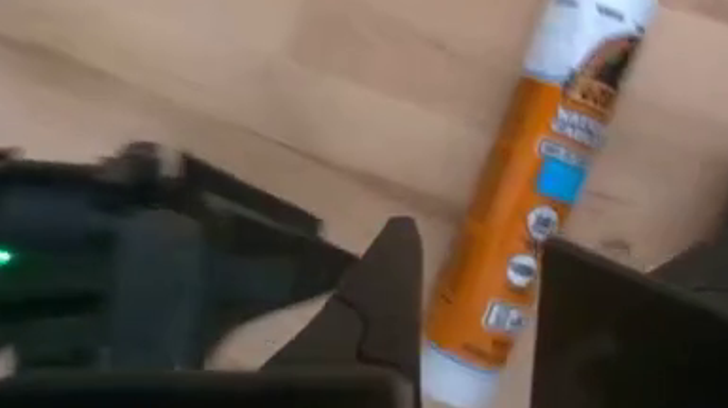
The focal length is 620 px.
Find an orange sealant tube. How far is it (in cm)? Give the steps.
Position in the image: (602, 6)
Edge pixels: (510, 112), (597, 147)
Size in the image = √((597 − 510)² + (147 − 112)²) = 94 px
Real size ≈ 4.7 cm
Depth = focal length × real size / size in the image = 620 × 4.7 / 94 = 31.0 cm
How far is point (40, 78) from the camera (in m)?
0.41
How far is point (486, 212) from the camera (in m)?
0.32
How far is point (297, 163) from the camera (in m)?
0.37
